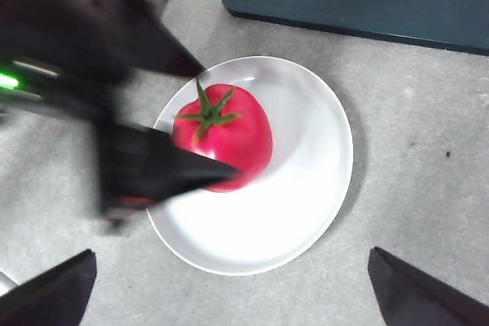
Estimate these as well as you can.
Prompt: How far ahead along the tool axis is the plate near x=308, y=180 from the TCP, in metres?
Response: Roughly 0.162m.

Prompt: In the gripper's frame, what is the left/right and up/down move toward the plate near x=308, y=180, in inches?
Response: 2.3in right; 1.6in down.

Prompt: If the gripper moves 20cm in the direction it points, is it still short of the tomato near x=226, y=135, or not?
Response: No.

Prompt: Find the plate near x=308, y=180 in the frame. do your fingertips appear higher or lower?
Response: Lower.

